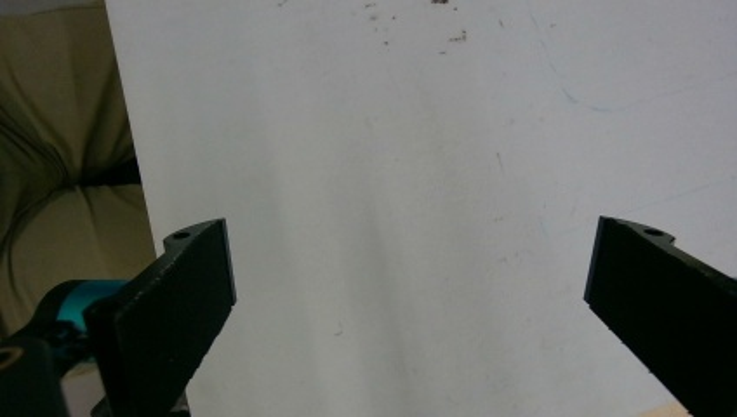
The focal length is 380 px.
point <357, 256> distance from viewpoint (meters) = 0.248
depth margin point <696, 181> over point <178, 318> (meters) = 0.191
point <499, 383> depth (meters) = 0.237
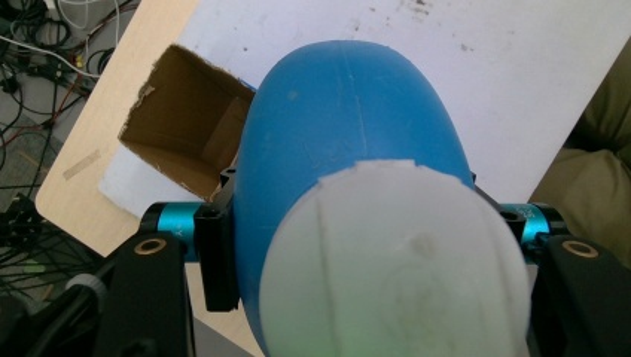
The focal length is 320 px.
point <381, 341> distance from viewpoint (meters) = 0.058
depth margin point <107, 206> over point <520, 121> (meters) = 0.064
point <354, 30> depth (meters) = 0.417
